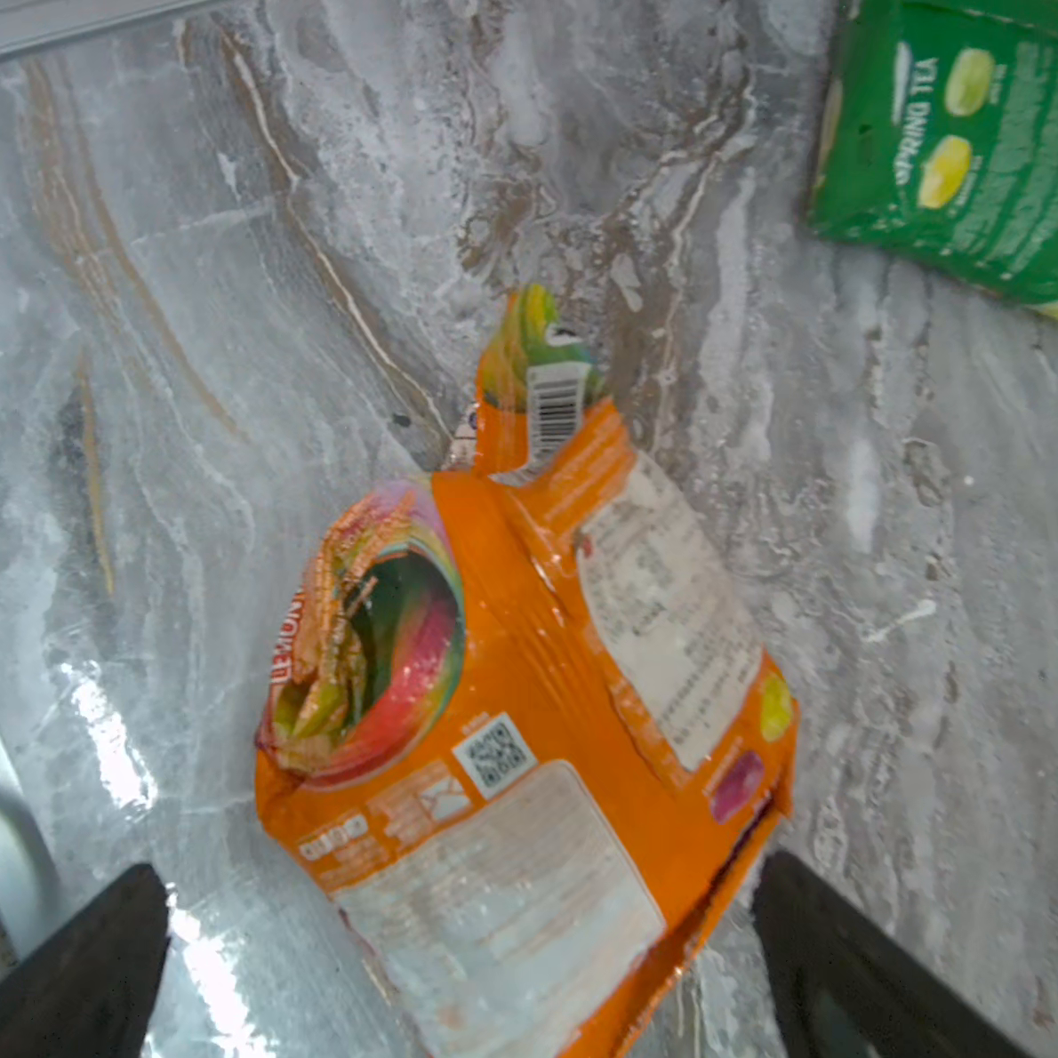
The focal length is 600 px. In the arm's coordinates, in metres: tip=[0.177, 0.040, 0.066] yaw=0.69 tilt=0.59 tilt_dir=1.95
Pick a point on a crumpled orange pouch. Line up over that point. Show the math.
Crumpled orange pouch: at (528, 721)
Going straight down, the gripper lands at: (432, 846)
Offset right in the picture ≈ 0.018 m
Offset up in the picture ≈ 0.022 m
Picture right, in the arm's axes = (cos(yaw), sin(yaw)) = (cos(0.69), sin(0.69)) = (0.771, 0.637)
Picture up, in the arm's axes = (-sin(yaw), cos(yaw)) = (-0.637, 0.771)
Move = offset right × picture right + offset up × picture up = 0.018 × (0.771, 0.637) + 0.022 × (-0.637, 0.771) = (0.000, 0.028) m
New position = tip + move = (0.177, 0.040) + (0.000, 0.028) = (0.177, 0.068) m
Distance to move = √(0.000² + 0.028²) = 0.028 m
Lined up before moving (within 0.02 m)? 0.028 ≥ 0.02, so no
